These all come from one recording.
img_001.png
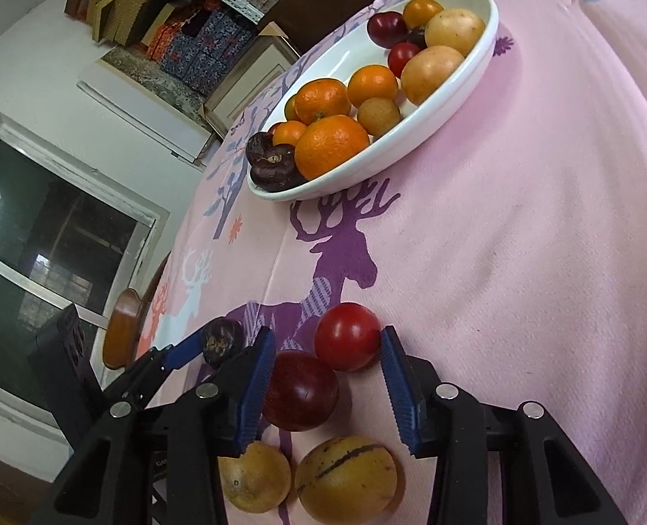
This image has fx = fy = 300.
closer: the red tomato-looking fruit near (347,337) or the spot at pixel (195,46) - the red tomato-looking fruit near (347,337)
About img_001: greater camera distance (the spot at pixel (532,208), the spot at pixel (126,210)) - the spot at pixel (126,210)
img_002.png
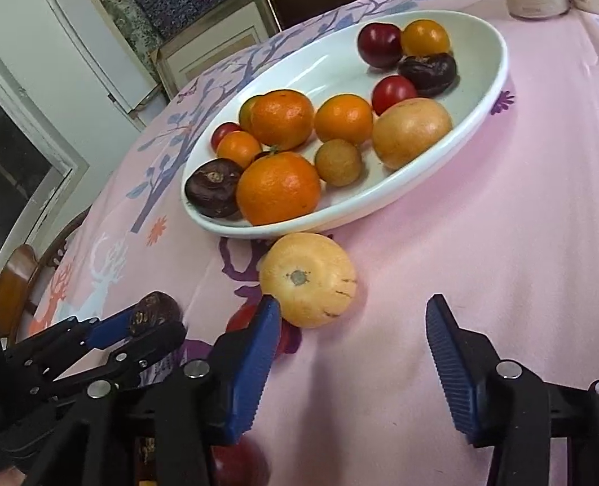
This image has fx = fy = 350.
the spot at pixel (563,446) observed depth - 75 mm
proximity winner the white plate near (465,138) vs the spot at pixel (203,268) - the white plate near (465,138)
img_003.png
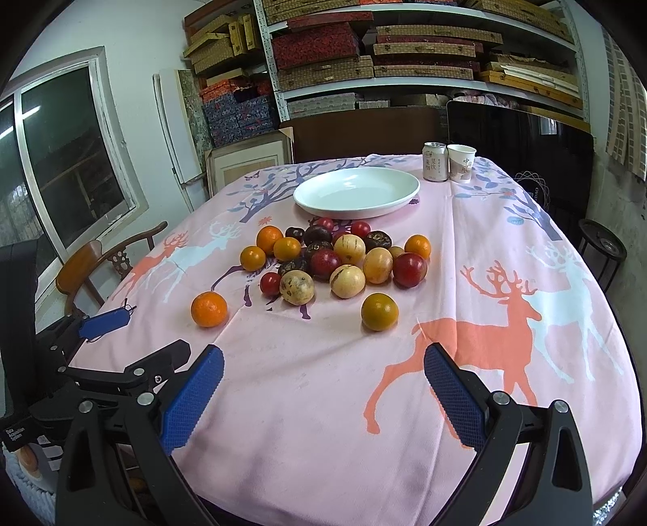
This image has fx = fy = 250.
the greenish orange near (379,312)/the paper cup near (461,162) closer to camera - the greenish orange
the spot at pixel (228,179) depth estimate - 1458 mm
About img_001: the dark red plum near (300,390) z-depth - 113 mm
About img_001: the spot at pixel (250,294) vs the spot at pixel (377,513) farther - the spot at pixel (250,294)
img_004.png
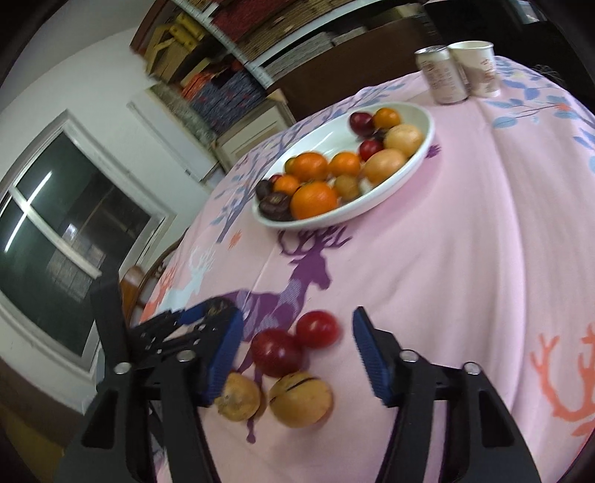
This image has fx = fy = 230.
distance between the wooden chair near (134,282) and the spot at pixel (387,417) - 1155 mm
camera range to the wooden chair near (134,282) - 889 mm
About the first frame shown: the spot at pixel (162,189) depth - 1259 mm
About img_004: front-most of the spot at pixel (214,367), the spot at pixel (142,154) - the spot at pixel (214,367)
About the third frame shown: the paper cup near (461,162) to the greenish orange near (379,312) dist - 427 mm
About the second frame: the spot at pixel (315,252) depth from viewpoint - 146 mm
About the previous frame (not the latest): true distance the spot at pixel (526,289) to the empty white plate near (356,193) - 357 mm
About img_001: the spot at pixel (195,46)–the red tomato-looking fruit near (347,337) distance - 1583 mm
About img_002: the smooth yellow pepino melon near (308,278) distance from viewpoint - 143 mm
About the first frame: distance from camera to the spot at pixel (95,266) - 1334 mm
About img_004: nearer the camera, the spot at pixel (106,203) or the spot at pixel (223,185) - the spot at pixel (223,185)
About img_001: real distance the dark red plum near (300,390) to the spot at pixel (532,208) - 120 mm
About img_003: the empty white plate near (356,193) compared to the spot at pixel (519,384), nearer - the spot at pixel (519,384)
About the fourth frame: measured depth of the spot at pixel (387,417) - 102 mm
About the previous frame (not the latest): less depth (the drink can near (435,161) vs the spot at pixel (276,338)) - the spot at pixel (276,338)
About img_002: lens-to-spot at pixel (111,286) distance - 315 mm
